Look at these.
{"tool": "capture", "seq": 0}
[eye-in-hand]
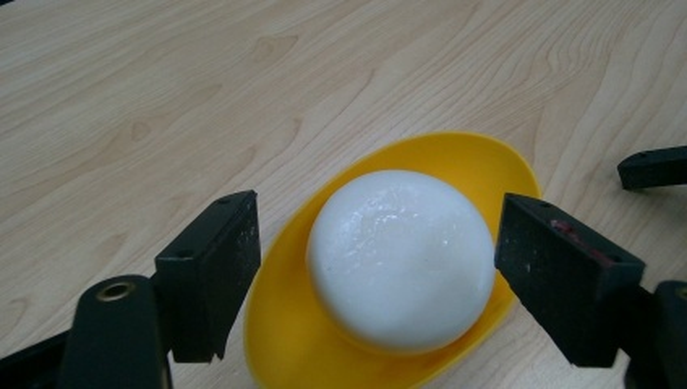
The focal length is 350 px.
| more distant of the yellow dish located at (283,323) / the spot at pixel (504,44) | The spot at pixel (504,44) |
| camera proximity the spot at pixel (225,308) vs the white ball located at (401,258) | The spot at pixel (225,308) |
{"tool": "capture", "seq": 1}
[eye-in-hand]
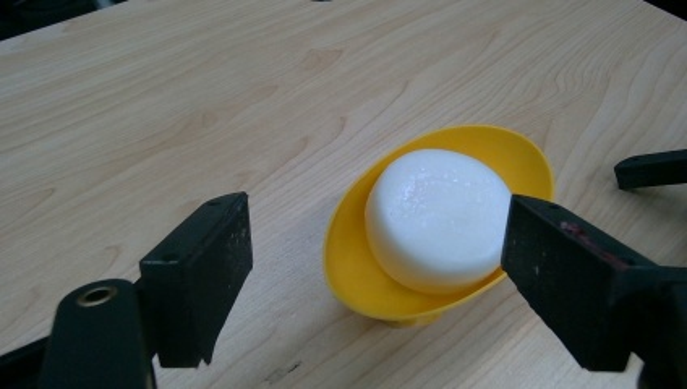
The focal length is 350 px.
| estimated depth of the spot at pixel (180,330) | 6.7 centimeters |
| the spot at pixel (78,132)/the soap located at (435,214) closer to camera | The soap located at (435,214) |
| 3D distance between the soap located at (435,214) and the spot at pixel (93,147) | 23.1 centimeters |
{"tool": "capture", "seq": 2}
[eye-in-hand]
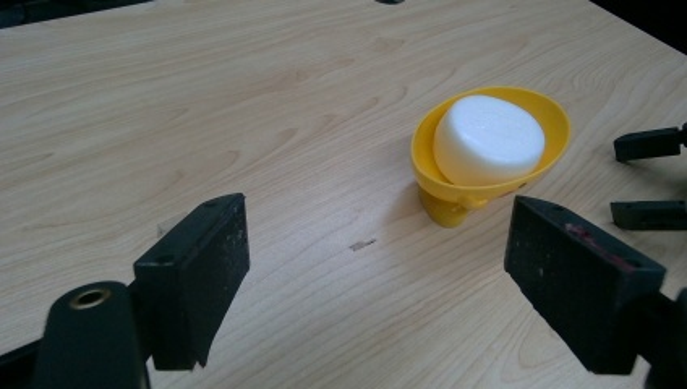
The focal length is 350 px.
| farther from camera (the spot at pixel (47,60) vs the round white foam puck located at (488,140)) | The spot at pixel (47,60) |
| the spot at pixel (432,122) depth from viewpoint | 23.6 centimeters |
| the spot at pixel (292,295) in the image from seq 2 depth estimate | 21.2 centimeters |
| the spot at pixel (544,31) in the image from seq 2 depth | 41.3 centimeters |
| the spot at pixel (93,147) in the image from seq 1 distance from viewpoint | 23.8 centimeters |
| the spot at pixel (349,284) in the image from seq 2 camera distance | 21.9 centimeters |
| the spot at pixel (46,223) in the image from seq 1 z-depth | 20.8 centimeters |
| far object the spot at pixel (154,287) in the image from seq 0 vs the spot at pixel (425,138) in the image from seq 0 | The spot at pixel (425,138) in the image from seq 0 |
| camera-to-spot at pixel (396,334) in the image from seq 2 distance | 20.5 centimeters |
